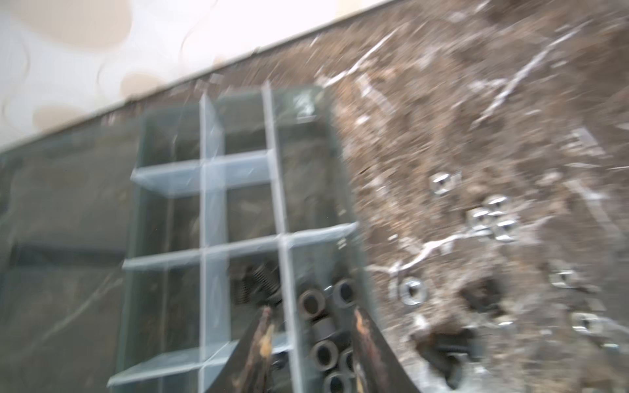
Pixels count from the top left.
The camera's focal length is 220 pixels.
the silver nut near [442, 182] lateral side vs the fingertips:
right
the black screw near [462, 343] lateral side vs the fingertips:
right
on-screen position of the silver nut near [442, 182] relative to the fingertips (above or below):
above
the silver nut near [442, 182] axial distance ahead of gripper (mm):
166
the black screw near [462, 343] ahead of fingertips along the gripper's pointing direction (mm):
53
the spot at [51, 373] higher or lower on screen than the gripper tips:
lower
